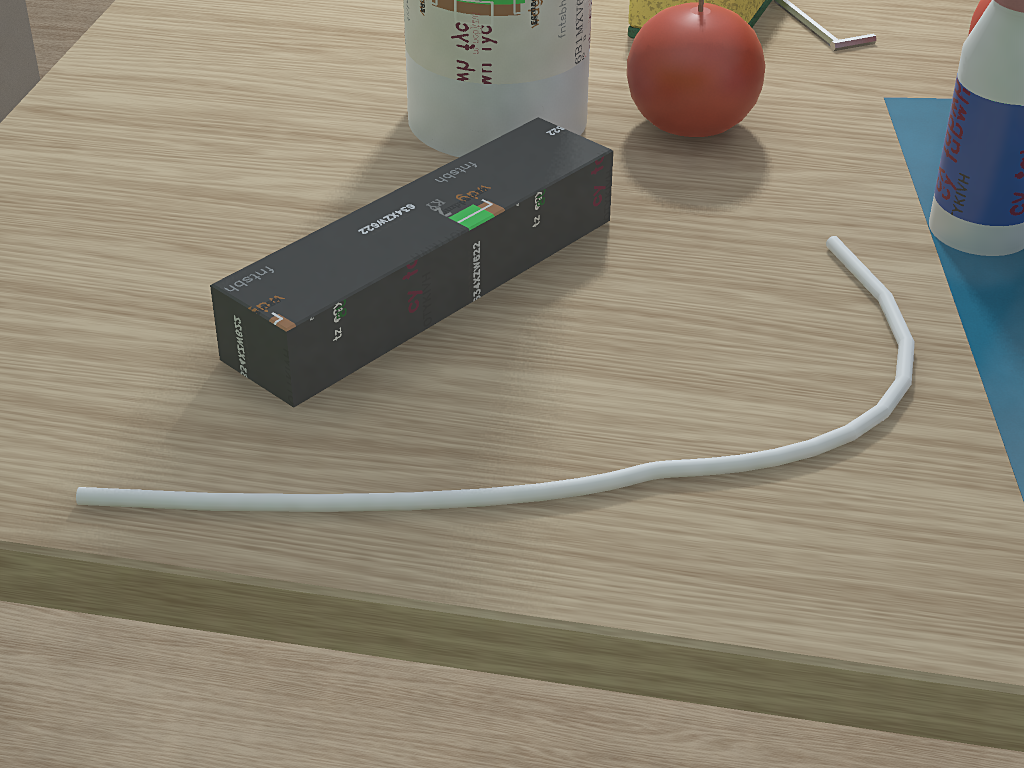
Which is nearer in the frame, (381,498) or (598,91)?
(381,498)

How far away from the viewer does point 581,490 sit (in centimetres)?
55.8

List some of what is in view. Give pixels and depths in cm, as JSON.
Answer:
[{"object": "hex key", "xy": [823, 32], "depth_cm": 85.3}]

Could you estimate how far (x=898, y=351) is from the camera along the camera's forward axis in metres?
0.625

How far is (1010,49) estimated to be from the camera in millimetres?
635

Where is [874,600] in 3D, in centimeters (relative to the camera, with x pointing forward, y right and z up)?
(52.2, 11.8, -7.1)

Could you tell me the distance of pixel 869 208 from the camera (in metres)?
0.718

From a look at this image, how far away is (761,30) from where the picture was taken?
2.839ft

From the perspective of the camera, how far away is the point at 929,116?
787 millimetres

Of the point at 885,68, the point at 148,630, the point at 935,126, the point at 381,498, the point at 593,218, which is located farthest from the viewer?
the point at 148,630

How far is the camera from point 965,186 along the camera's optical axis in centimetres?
67.3

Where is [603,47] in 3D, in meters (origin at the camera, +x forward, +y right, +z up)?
(0.847, 0.049, 0.178)

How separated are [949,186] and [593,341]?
174 millimetres

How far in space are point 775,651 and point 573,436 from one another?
122mm

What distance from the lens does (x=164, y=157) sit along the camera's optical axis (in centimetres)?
75.1

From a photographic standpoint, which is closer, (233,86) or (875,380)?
(875,380)

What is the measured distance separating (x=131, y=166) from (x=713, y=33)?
276mm

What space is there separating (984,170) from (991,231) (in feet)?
0.096
